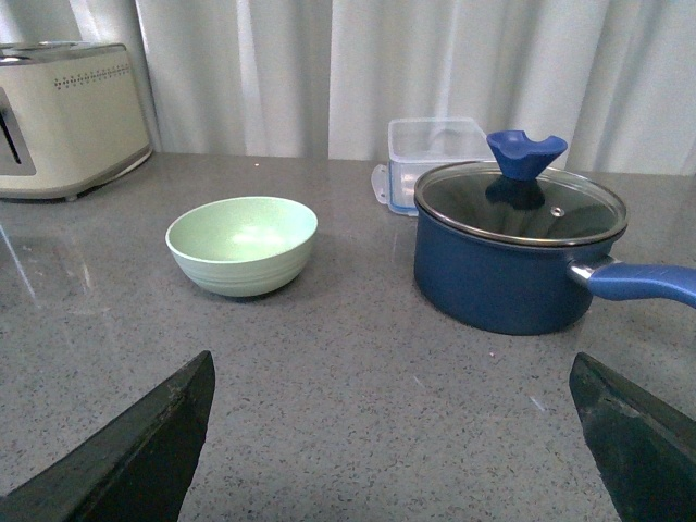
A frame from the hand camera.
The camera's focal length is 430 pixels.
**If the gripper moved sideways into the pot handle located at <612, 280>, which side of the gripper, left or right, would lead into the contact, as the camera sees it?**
right

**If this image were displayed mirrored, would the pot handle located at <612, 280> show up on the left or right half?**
left

